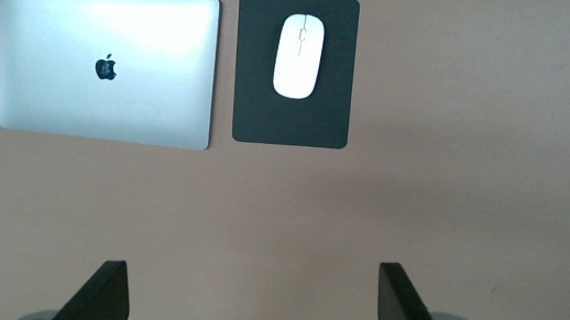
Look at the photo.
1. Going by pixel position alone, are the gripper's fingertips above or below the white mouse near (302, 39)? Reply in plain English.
The gripper's fingertips appear below the white mouse near (302, 39) in the picture.
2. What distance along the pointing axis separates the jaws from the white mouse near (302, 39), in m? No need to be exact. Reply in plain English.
For the fingertips to be even with the white mouse near (302, 39), the arm must advance 0.42 m.
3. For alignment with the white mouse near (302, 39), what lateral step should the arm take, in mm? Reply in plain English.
In the left-right direction, the white mouse near (302, 39) is displaced from the claw by 39 mm to the right.
